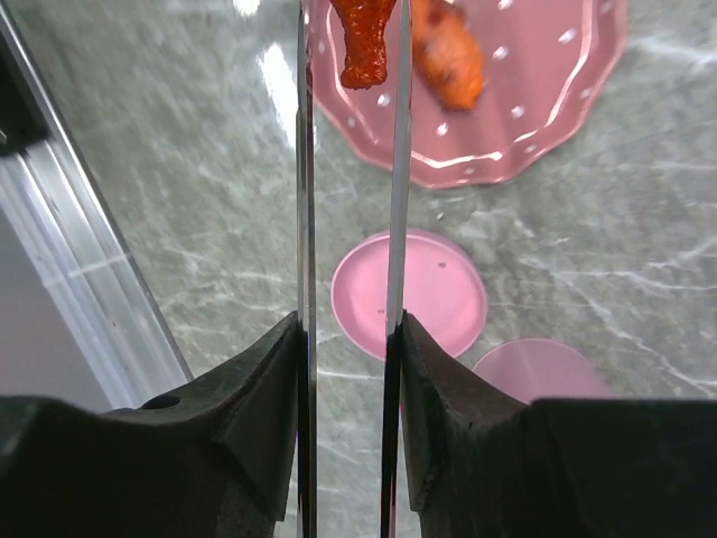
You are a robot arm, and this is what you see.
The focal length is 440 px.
Q1. Give me the depth of the pink dotted plate located at (539, 101).
A1. Roughly 11.2 inches.

Q2. Give me the depth of the spot at (699, 163).
A2. Roughly 11.4 inches.

Q3. Give me the depth of the spot at (497, 142).
A3. Roughly 11.6 inches.

Q4. Give me the depth of the spot at (167, 261).
A4. Roughly 14.6 inches.

Q5. Give me the depth of the spot at (569, 26).
A5. Roughly 10.6 inches.

Q6. Give me the depth of the spot at (537, 364).
A6. Roughly 13.7 inches.

